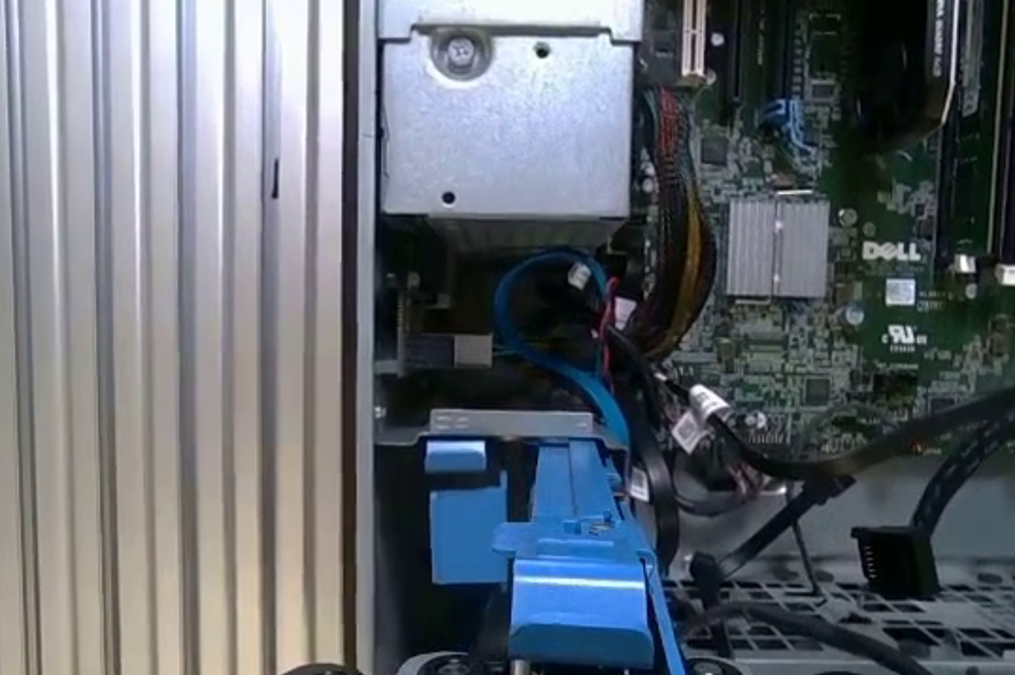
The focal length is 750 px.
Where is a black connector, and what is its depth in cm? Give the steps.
Position in the image: (895, 553)
Edges: (896, 526), (896, 598)
Size in the image = 598 − 526 = 72 px
Actual size ≈ 1.5 cm
Depth = focal length × actual size ÷ size in the image = 750 × 1.5 ÷ 72 = 15.6 cm
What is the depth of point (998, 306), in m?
0.332
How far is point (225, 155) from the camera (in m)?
0.348
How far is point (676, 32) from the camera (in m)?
0.316
